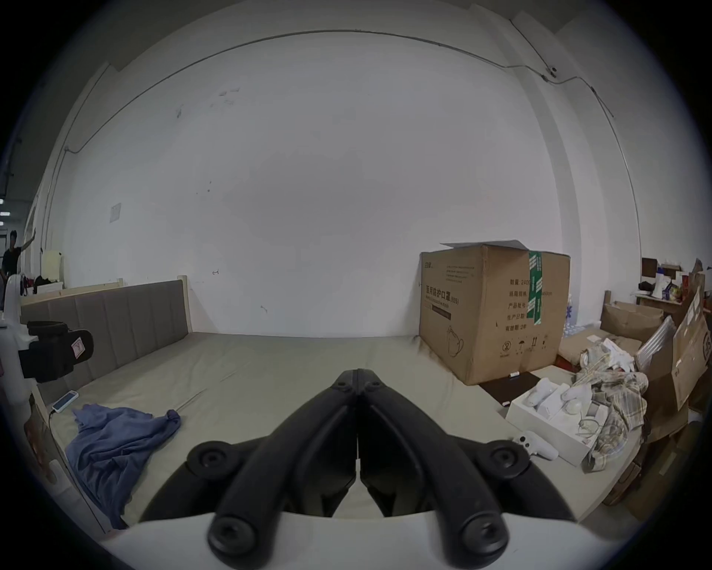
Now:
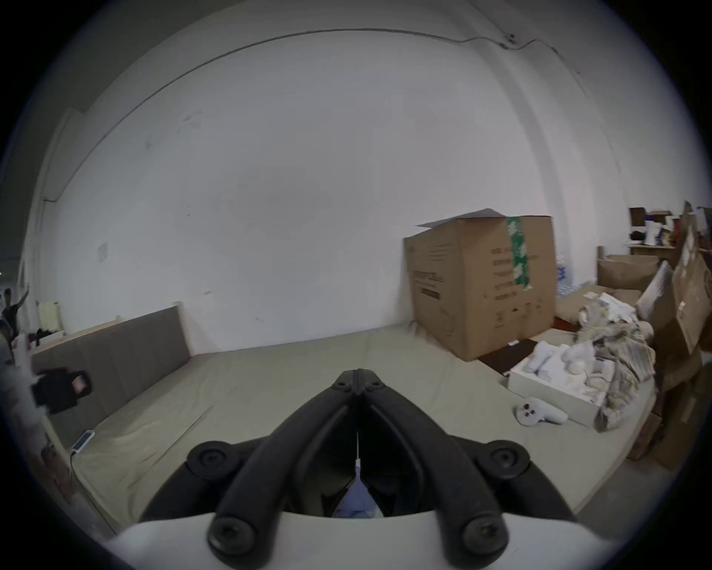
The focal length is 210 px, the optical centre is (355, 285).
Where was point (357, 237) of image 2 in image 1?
[376, 243]
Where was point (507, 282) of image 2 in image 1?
[519, 314]
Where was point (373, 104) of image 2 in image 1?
[413, 113]
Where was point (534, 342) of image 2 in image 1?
[536, 377]
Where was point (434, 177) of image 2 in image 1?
[461, 196]
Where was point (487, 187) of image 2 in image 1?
[510, 215]
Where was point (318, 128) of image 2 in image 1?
[355, 127]
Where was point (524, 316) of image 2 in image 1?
[529, 350]
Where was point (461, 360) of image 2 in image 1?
[462, 383]
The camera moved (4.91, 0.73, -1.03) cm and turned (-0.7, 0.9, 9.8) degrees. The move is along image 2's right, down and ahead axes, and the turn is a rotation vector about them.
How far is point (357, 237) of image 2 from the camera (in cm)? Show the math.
Match in image 1: (376, 243)
Lens distortion: small
Corrected for the turn = (376, 243) rotated by (0.7, -0.9, -9.8) degrees = (365, 238)
Disparity in x = 365 − 357 = 8 px, too small to triangulate
Estimated depth ≈ 118.0 cm
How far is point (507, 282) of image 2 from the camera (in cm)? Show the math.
Match in image 1: (519, 314)
Lens distortion: too large to triangulate
Estimated depth ≈ 62.9 cm
